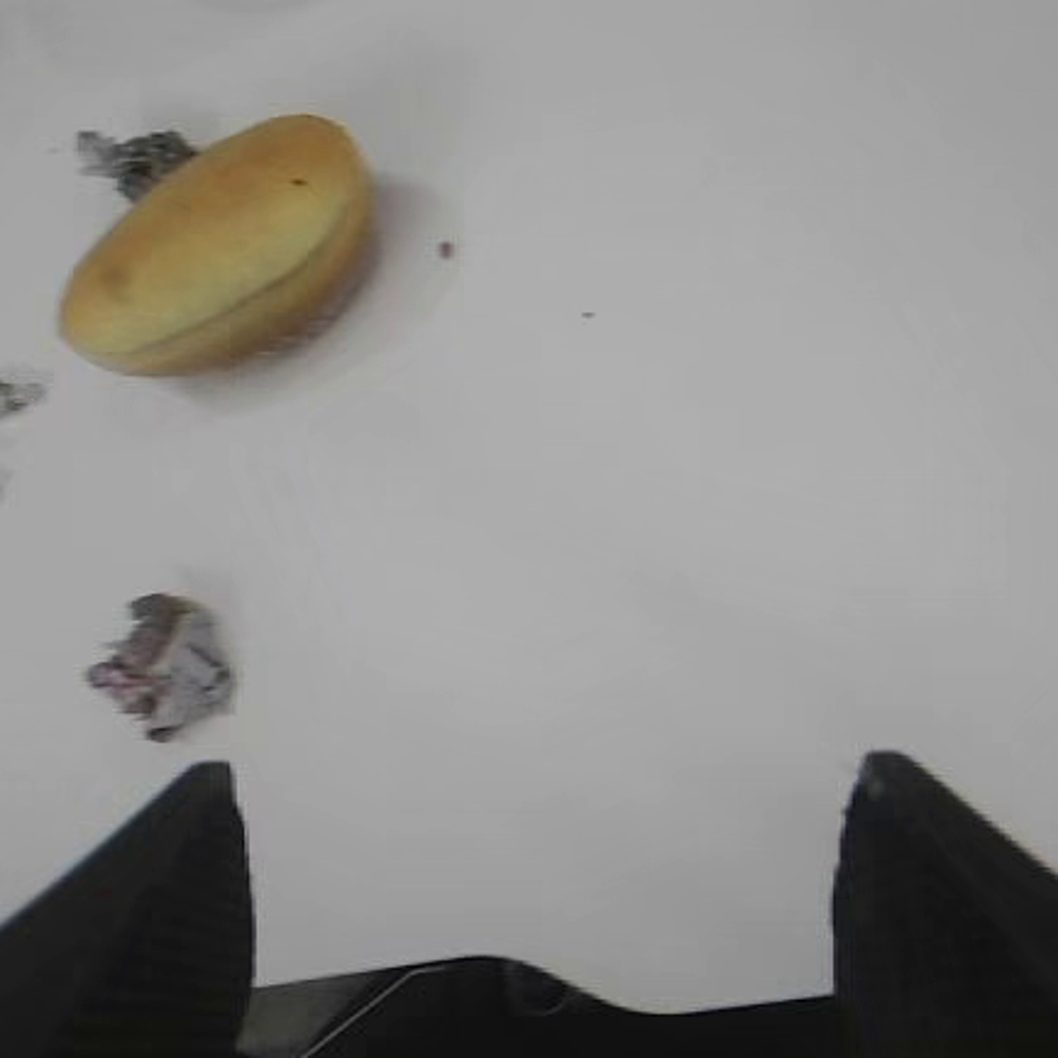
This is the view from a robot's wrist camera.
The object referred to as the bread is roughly 11 cm long.
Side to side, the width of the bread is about 6 cm.
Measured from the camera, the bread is 38 cm away.
